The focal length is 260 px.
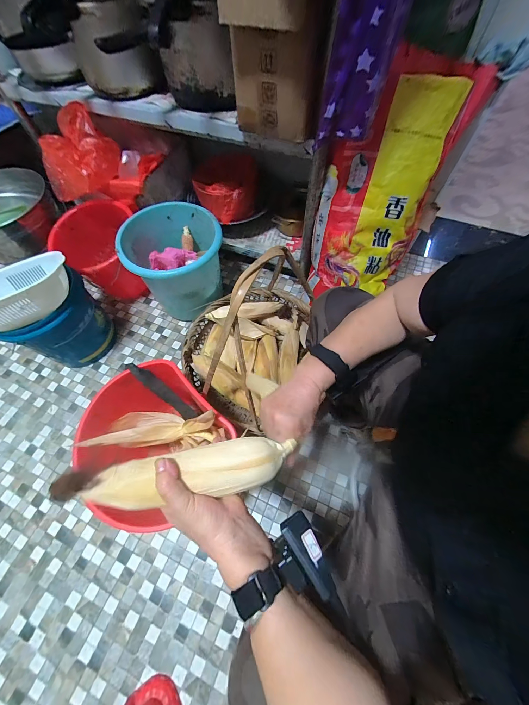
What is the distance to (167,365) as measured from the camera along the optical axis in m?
0.61

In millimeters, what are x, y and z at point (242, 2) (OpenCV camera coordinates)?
(-36, -570, 421)

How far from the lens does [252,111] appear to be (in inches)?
22.71

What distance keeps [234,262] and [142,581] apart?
1.03 m

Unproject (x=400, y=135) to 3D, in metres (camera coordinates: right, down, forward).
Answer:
(0.299, -0.477, 0.568)

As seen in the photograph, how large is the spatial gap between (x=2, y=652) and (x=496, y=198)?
6.905 feet

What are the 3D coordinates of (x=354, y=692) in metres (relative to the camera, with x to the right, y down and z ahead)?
(0.066, 0.252, 0.191)

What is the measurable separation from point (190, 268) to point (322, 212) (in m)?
0.40

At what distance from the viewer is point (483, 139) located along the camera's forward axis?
119.4 centimetres

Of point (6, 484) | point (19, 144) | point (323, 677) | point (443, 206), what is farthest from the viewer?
point (443, 206)

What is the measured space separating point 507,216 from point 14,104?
180.1cm

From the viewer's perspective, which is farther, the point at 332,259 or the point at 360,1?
the point at 332,259

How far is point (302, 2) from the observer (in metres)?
0.42

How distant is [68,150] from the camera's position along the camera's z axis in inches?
28.23

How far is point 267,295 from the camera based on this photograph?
0.85 m

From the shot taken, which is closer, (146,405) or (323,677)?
(323,677)

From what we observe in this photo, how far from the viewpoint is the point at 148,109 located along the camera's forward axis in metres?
0.67

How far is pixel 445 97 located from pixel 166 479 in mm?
850

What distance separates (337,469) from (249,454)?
0.51 m

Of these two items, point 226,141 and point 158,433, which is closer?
point 158,433

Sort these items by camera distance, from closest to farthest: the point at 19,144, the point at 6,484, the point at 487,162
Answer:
the point at 6,484 < the point at 19,144 < the point at 487,162

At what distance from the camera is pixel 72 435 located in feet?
2.52

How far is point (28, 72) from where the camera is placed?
70.4 cm
